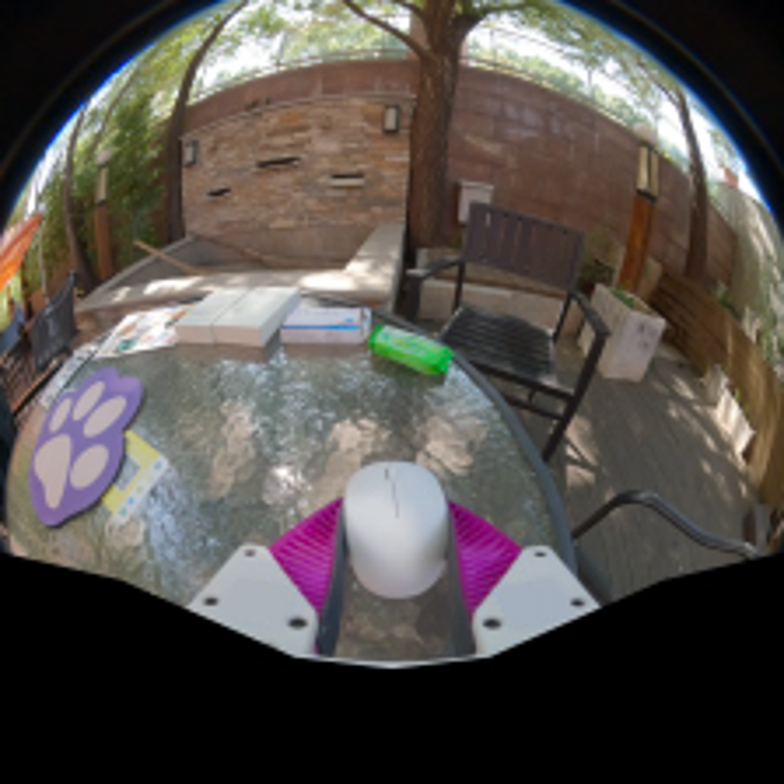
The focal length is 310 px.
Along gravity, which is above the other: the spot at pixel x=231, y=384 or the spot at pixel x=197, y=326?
The spot at pixel x=197, y=326
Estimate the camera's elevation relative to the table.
19 cm
